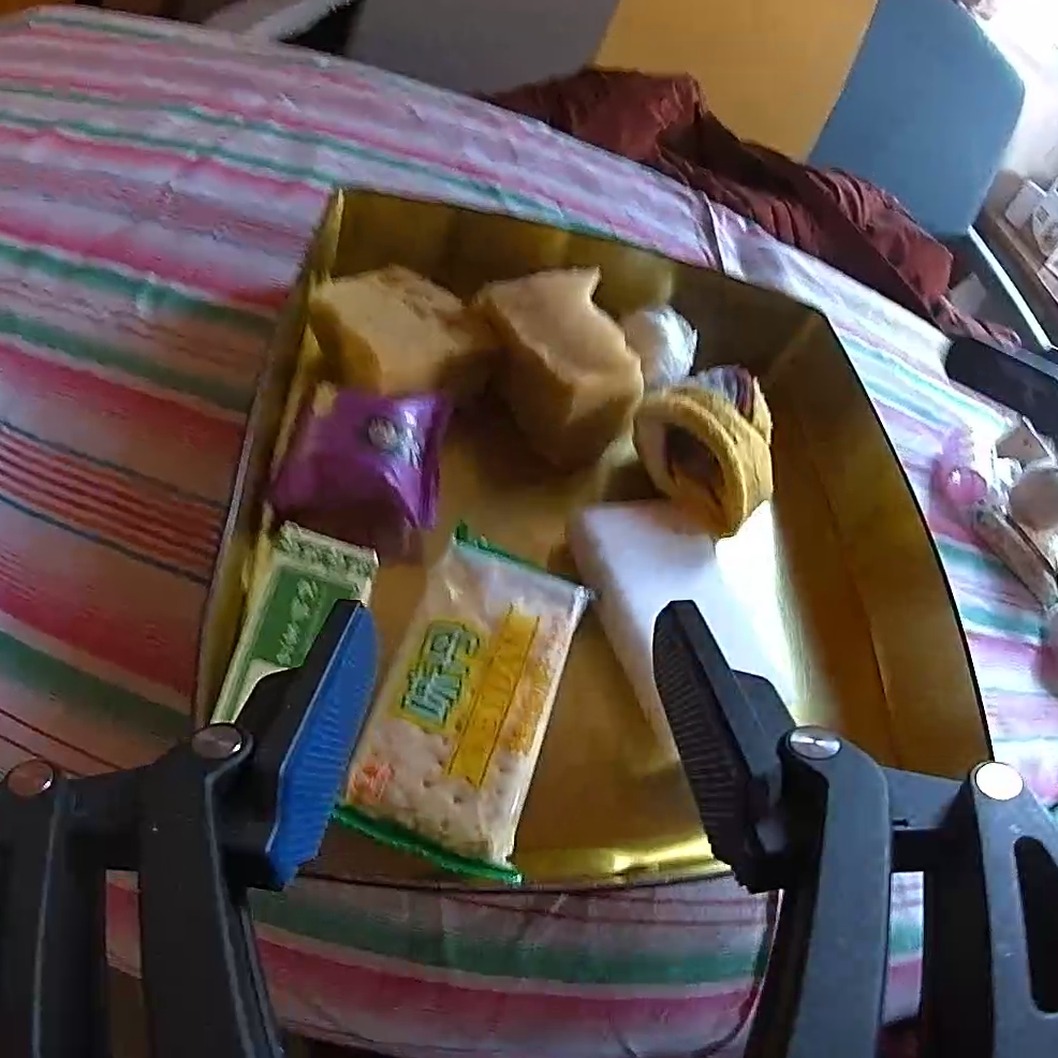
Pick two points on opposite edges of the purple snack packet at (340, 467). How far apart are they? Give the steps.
Real size ~ 5.5 cm
Opposite edges: (282, 460), (438, 480)
Size in the image = sqrt((438 - 282)**2 + (480 - 460)**2) = 157 px
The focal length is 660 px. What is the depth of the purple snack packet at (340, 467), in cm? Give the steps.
Depth = focal length * real size / size in the image = 660 * 5.5 / 157 = 23.1 cm
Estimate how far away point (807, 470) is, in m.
0.334
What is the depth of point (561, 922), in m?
0.167
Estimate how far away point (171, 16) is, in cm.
104.5
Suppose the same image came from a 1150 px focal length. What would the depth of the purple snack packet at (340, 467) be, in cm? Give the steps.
Depth = focal length * real size / size in the image = 1150 * 5.5 / 157 = 40.3 cm
